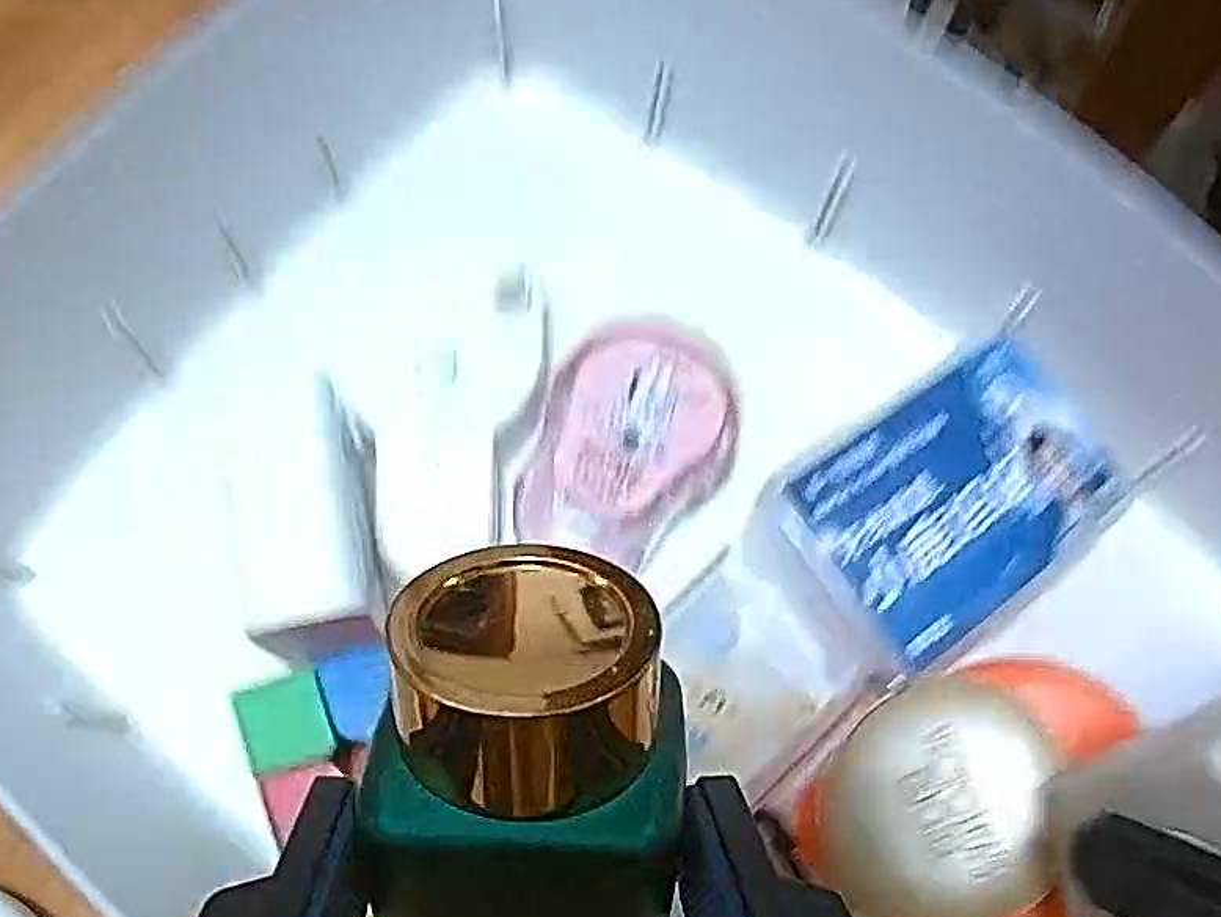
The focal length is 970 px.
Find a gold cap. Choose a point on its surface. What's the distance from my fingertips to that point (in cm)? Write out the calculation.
Where the fingertips would meet: at (516, 810), depth ≈ 13.1 cm
Gold cap: at (528, 652), depth ≈ 10.8 cm
Ahead = object depth − fingertip depth = 10.8 − 13.1 = -2.3 cm
Right of the fingertips ≈ 0.1 cm
Down from the fingertips ≈ -2.4 cm
Total distance = √(ahead² + right² + down²) = √((-2.3)² + 0.1² + (-2.4)²) = 3.3 cm
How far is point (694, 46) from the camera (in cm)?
22.8
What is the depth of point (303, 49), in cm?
21.4
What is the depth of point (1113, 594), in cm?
23.0
